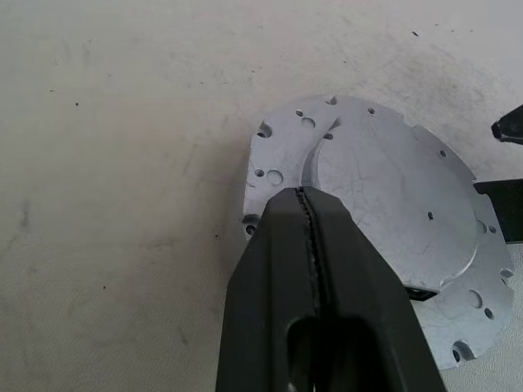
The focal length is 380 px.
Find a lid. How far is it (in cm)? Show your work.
Position in the image: (384, 213)
Endpoints: (257, 130), (513, 302)
Size in the image = sqrt((513 - 257)^2 + (302 - 130)^2) = 308 px
Physical size: about 10.5 cm
Depth = focal length * physical size / size in the image = 380 * 10.5 / 308 = 13.0 cm
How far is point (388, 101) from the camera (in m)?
0.23
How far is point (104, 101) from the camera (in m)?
0.16
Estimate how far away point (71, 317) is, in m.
0.11
